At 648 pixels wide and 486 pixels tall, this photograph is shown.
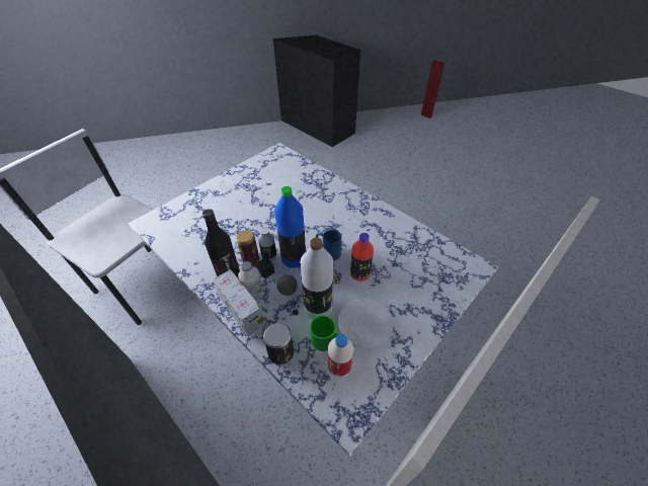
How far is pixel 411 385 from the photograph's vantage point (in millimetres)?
1700

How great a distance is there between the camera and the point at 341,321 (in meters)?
1.073

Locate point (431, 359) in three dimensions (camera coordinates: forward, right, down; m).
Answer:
(1.784, 0.543, 0.589)

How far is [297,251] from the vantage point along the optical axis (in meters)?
1.171

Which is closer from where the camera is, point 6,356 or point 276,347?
point 276,347

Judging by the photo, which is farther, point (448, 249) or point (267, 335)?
point (448, 249)

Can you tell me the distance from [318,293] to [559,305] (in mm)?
1694

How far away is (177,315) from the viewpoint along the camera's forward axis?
77.28 inches

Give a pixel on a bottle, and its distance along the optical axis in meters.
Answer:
(361,258), 1.101 meters

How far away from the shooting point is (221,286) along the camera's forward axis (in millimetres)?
1057

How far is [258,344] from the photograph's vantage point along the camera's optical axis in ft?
3.403

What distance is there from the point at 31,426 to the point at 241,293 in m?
1.374

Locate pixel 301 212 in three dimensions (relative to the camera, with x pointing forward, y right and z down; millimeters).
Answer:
(1073, -69, -94)

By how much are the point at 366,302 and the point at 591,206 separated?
0.647m

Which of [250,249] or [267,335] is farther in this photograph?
[250,249]

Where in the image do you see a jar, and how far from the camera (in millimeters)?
(248, 247), 1151 millimeters

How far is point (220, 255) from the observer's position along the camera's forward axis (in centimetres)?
105.8

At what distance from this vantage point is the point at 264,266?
1.177 metres

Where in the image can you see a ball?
(287, 285)

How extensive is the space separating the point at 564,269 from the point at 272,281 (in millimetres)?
1907
